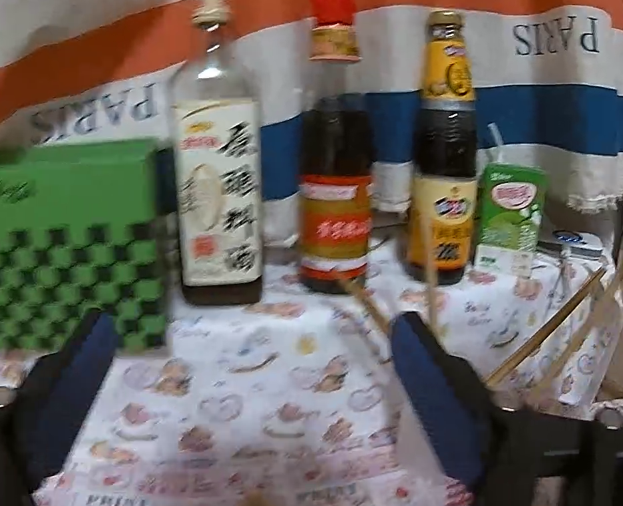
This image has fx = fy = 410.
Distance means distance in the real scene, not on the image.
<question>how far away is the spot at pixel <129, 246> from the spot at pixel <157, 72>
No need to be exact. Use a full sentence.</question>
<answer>The 3D distance between the spot at pixel <157, 72> and the spot at pixel <129, 246> comes to 8 inches.</answer>
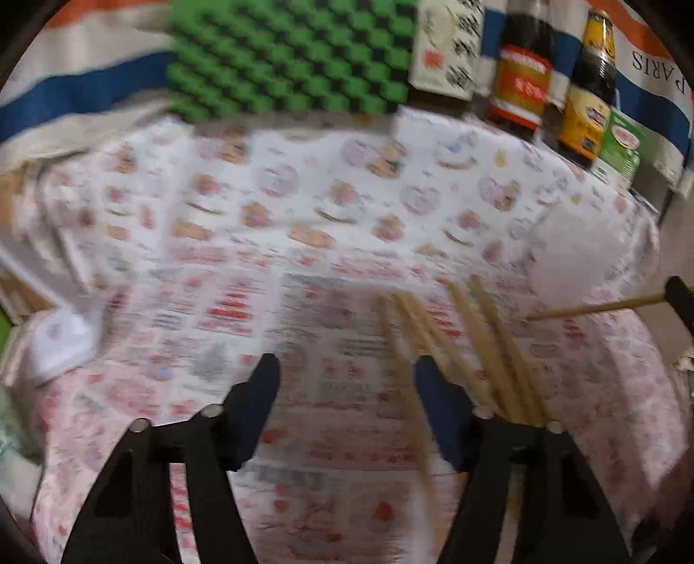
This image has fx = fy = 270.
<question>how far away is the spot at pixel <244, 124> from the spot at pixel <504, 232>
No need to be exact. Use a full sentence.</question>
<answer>The 3D distance between the spot at pixel <504, 232> and the spot at pixel <244, 124> comes to 11 inches.</answer>
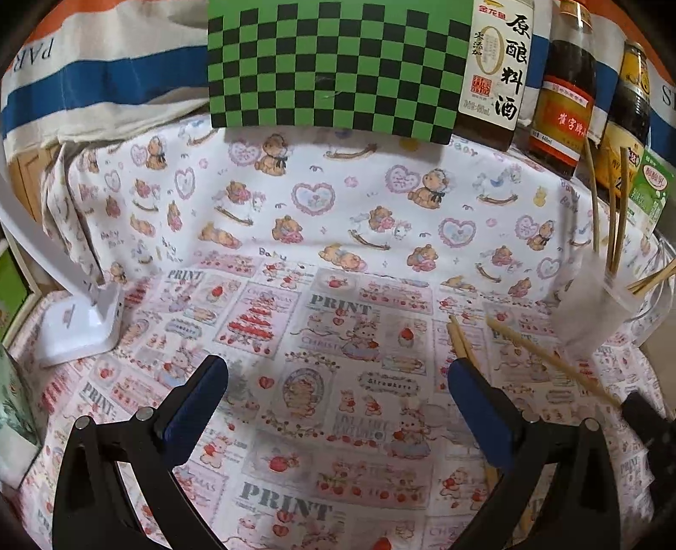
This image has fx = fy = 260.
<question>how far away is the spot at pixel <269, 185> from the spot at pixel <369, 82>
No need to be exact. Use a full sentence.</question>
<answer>The 3D distance between the spot at pixel <369, 82> and the spot at pixel <269, 185> comes to 5 inches.</answer>
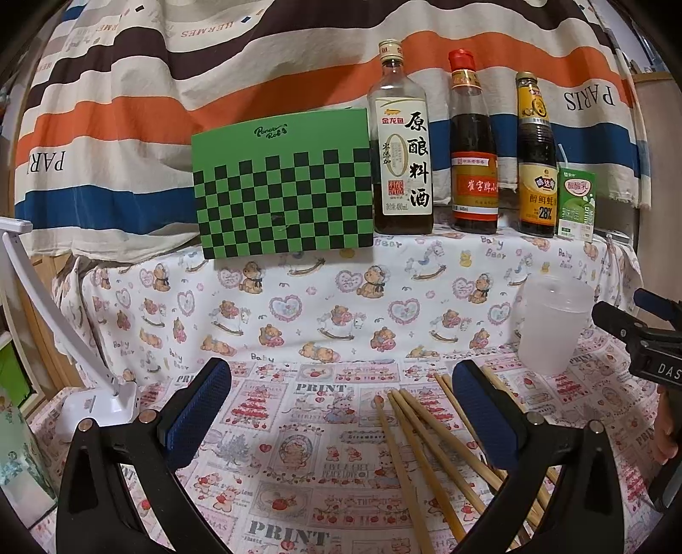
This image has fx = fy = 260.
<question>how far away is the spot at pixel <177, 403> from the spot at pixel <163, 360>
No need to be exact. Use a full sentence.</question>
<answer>The 3D distance between the spot at pixel <163, 360> and the spot at pixel <177, 403> comes to 13 inches.</answer>
